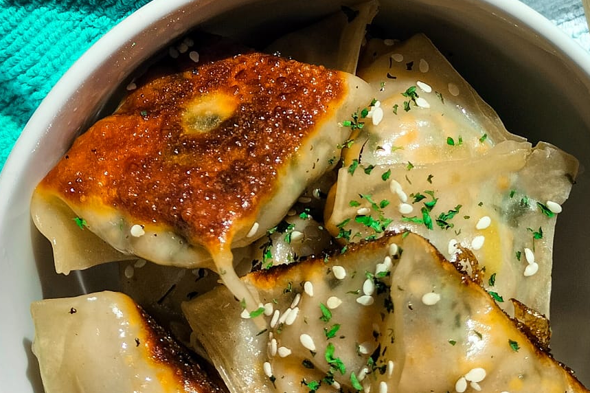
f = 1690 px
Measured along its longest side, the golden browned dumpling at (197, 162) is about 6.3 cm.
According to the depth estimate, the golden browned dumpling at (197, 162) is 30.3 cm from the camera.
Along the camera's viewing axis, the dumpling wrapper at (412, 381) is 29.7 cm out.
